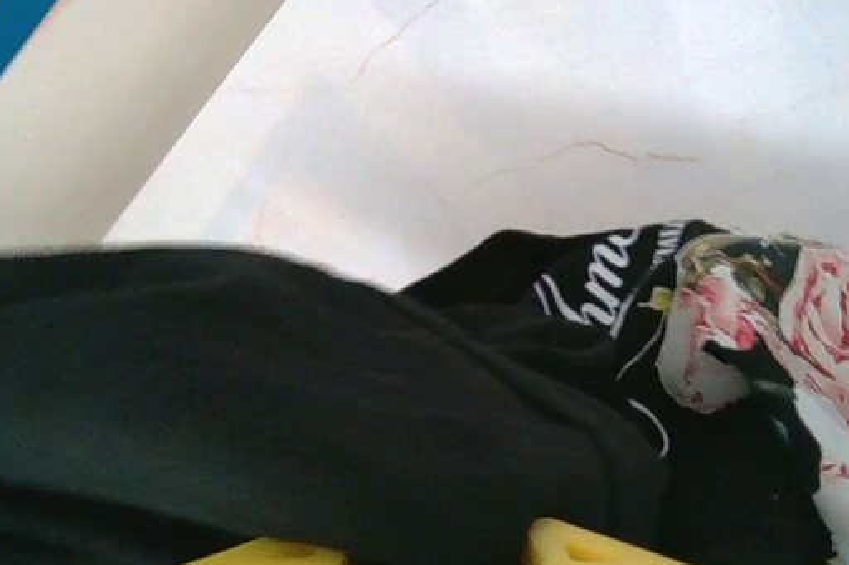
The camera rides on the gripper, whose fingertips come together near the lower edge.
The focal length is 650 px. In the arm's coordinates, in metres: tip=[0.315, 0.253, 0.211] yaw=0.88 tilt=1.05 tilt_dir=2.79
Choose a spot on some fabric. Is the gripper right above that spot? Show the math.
Fabric: pixel (793, 371)
Going straight down, the gripper lands at: (443, 547)
Error right in the picture ≈ 0.050 m
Error up in the picture ≈ 0.059 m
Picture right, in the arm's axes = (cos(yaw), sin(yaw)) = (cos(0.88), sin(0.88)) = (0.637, 0.771)
Picture up, in the arm's axes = (-sin(yaw), cos(yaw)) = (-0.771, 0.637)
Move = error right × picture right + error up × picture up = 0.050 × (0.637, 0.771) + 0.059 × (-0.771, 0.637) = (-0.014, 0.076) m
New position = tip + move = (0.315, 0.253) + (-0.014, 0.076) = (0.301, 0.329) m
Length of the move = √((-0.014)² + 0.076²) = 0.077 m
Lined up (within 0.02 m)? 0.077 ≥ 0.02, so no
